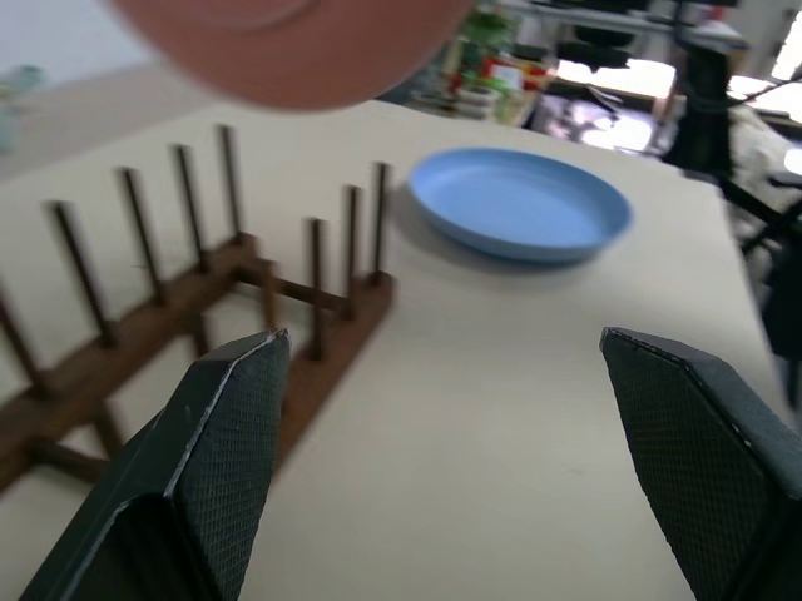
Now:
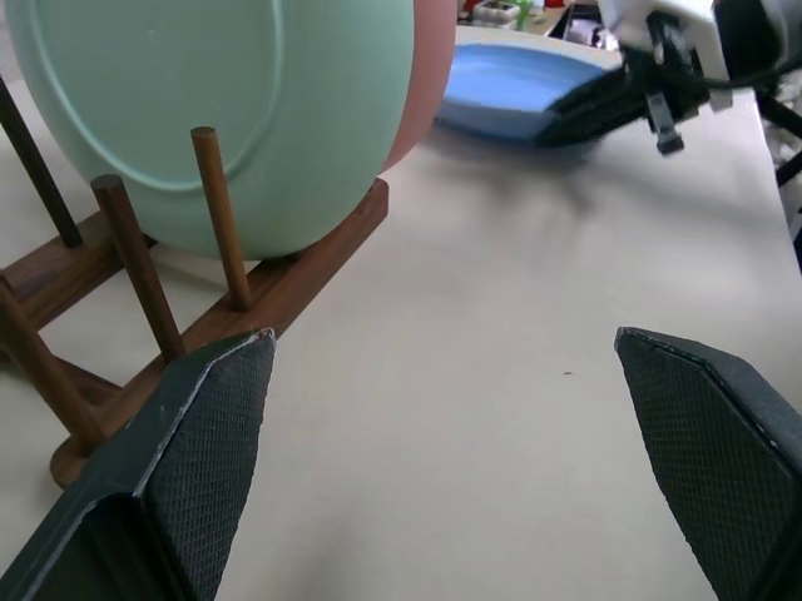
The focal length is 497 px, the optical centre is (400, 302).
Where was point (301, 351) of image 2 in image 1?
[326, 445]
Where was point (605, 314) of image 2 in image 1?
[602, 401]
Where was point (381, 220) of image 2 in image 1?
[392, 314]
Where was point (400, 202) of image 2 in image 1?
[407, 296]
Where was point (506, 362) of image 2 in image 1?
[517, 452]
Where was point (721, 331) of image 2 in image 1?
hidden
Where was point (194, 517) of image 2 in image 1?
on the gripper
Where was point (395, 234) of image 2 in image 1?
[404, 325]
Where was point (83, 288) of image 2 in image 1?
[117, 386]
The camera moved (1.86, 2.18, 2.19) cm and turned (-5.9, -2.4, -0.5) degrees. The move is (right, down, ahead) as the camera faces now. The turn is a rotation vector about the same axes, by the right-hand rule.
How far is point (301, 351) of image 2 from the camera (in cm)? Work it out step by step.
Same point in image 1: (326, 445)
Lens distortion: small
Without the rotation = (326, 445) rotated by (5.9, 2.4, 0.5) degrees = (348, 390)
Parallax in x = 348 - 301 = 47 px
Pixels from centre = 348 - 400 = -52 px
Depth = (focal length * move right - pixels from centre * move ahead) / parallax = (497 * 1.86 - (-52) * 2.19) / 47 = (924.42 - (-113.88)) / 47 = 1038.3 / 47 = 22.1 cm
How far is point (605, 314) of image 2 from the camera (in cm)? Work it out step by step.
Same point in image 1: (602, 401)
Lens distortion: small
Without the rotation = (602, 401) rotated by (5.9, 2.4, 0.5) degrees = (623, 352)
Parallax in y = 352 - 314 = 38 px
Pixels from centre = 352 - 302 = 50 px
Depth = (focal length * move down - pixels from centre * move ahead) / parallax = (497 * 2.18 - 50 * 2.19) / 38 = (1083.46 - 109.5) / 38 = 973.96 / 38 = 25.6 cm
